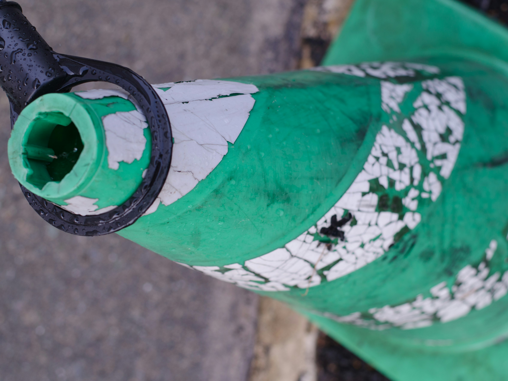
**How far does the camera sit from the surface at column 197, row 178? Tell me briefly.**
About 384 millimetres.

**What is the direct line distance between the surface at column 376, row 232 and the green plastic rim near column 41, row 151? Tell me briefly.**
Approximately 245 millimetres.

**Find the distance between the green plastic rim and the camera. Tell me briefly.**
It's roughly 357 millimetres from the lens.

